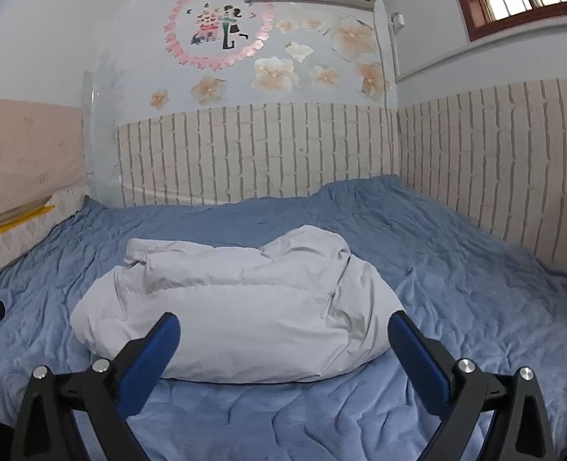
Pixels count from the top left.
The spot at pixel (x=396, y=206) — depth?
1.15 meters.
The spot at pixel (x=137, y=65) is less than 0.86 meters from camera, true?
No.
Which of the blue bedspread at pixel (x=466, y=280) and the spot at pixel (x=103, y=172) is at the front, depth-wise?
The blue bedspread at pixel (x=466, y=280).
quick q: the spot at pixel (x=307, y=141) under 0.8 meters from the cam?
No.
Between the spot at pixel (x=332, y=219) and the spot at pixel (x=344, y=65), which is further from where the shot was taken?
The spot at pixel (x=344, y=65).
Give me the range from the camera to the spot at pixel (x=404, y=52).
1.33 meters.
